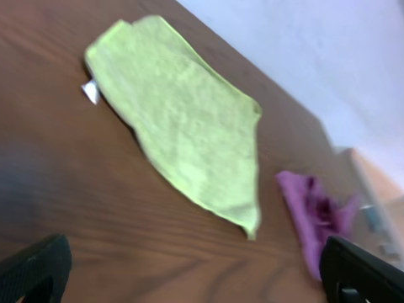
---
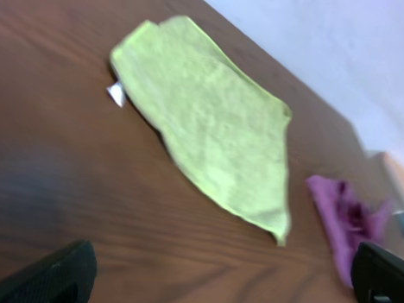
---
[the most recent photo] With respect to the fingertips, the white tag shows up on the left side of the frame.
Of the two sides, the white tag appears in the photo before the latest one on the left.
